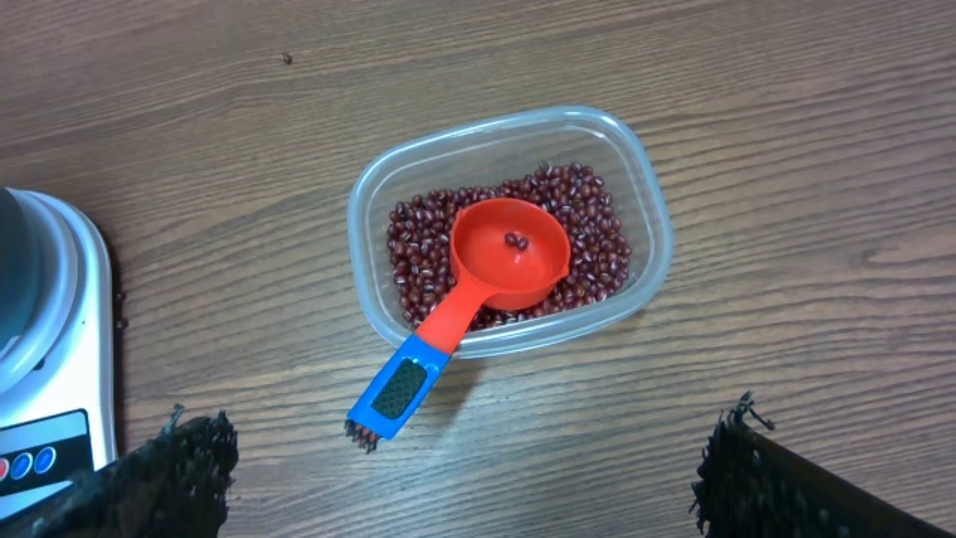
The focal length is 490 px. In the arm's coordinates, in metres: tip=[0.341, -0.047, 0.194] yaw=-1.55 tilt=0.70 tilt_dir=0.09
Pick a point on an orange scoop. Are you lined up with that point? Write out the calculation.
Orange scoop: at (535, 266)
Where the gripper would land if lowered vertically: (494, 414)
Offset right in the picture ≈ 0.025 m
Offset up in the picture ≈ 0.082 m
Picture right, in the arm's axes = (cos(yaw), sin(yaw)) = (cos(-1.55), sin(-1.55)) = (0.021, -1.000)
Picture up, in the arm's axes = (-sin(yaw), cos(yaw)) = (1.000, 0.021)
Move = offset right * picture right + offset up * picture up = 0.025 * (0.021, -1.000) + 0.082 * (1.000, 0.021) = (0.083, -0.023) m
Target = tip + move = (0.341, -0.047) + (0.083, -0.023) = (0.424, -0.070) m
Distance to move = sqrt(0.083^2 + (-0.023)^2) = 0.086 m
Lined up (within 0.02 m)? 0.086 >= 0.02, so no
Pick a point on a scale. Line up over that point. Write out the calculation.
Scale: at (57, 431)
Where the gripper would land if lowered vertically: (494, 414)
Offset right in the picture ≈ -0.261 m
Offset up in the picture ≈ -0.013 m
Picture right, in the arm's axes = (cos(yaw), sin(yaw)) = (cos(-1.55), sin(-1.55)) = (0.021, -1.000)
Picture up, in the arm's axes = (-sin(yaw), cos(yaw)) = (1.000, 0.021)
Move = offset right * picture right + offset up * picture up = -0.261 * (0.021, -1.000) + (-0.013) * (1.000, 0.021) = (-0.018, 0.261) m
Target = tip + move = (0.341, -0.047) + (-0.018, 0.261) = (0.323, 0.214) m
Distance to move = sqrt((-0.018)^2 + 0.261^2) = 0.262 m
Lined up already (within 0.02 m)? 0.262 >= 0.02, so no
